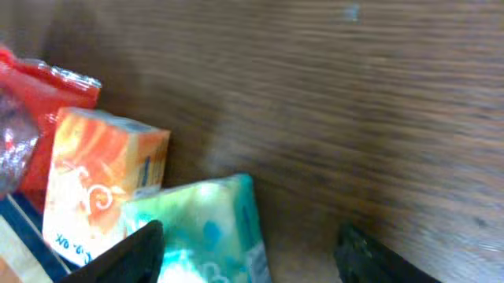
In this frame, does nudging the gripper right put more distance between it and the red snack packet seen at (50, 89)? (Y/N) Y.
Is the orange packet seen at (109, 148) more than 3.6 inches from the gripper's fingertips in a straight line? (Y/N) N.
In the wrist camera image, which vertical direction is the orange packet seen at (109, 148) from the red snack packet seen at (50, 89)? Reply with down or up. Down.
